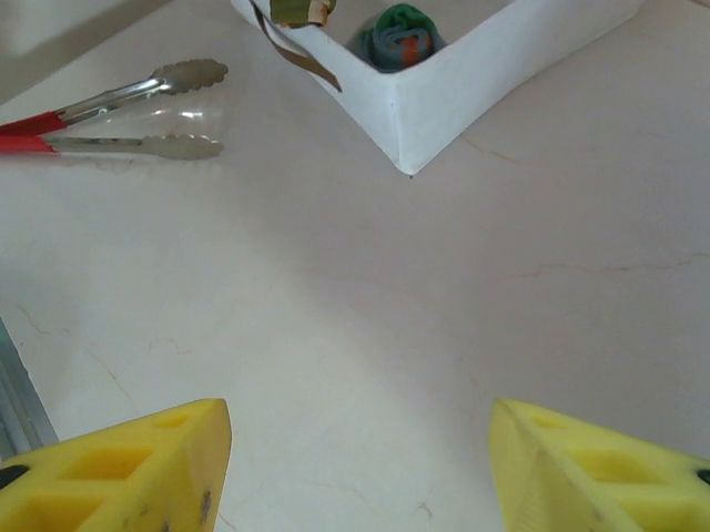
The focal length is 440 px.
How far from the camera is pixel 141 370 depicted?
1.100 ft

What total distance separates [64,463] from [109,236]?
382 millimetres

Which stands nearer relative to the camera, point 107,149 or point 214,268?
point 214,268

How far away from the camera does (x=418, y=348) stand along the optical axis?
31.7cm

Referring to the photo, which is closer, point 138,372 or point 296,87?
point 138,372

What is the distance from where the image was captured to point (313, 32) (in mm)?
322

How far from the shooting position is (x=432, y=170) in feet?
1.267

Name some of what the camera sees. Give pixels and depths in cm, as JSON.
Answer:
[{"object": "smooth table", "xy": [334, 300], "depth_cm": 34.2}]

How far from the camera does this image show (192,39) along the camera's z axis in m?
0.513

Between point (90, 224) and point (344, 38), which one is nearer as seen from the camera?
point (344, 38)

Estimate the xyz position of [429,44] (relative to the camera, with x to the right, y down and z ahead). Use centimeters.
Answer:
(5.8, -16.7, 32.6)

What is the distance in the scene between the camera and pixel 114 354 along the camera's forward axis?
0.344m

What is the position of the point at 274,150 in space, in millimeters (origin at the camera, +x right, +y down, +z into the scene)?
(-75, -112, 419)

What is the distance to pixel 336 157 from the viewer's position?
406 millimetres

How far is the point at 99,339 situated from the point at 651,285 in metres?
0.429

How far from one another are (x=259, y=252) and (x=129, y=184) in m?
0.162

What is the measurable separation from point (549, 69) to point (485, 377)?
1.027 feet

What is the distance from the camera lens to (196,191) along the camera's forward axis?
1.338 ft
